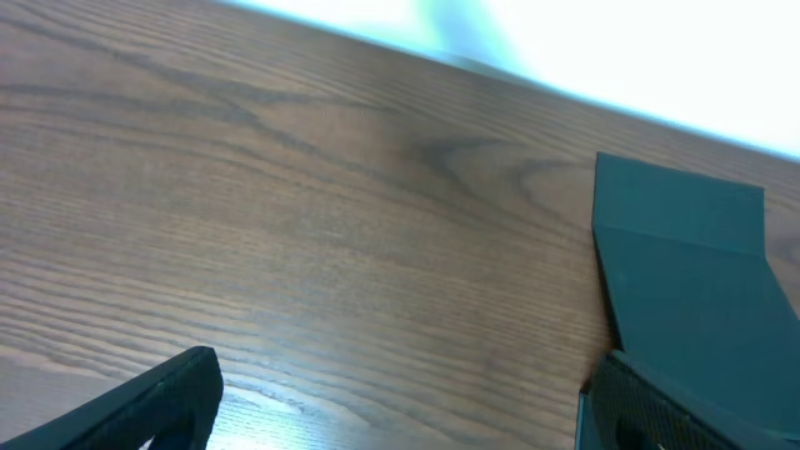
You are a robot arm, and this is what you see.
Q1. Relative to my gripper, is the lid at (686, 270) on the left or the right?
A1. right

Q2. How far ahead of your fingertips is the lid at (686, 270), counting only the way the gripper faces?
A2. approximately 26.3 centimeters

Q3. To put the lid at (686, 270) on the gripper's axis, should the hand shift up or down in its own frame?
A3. down

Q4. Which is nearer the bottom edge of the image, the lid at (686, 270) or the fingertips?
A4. the fingertips

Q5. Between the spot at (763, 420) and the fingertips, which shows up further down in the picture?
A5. the spot at (763, 420)

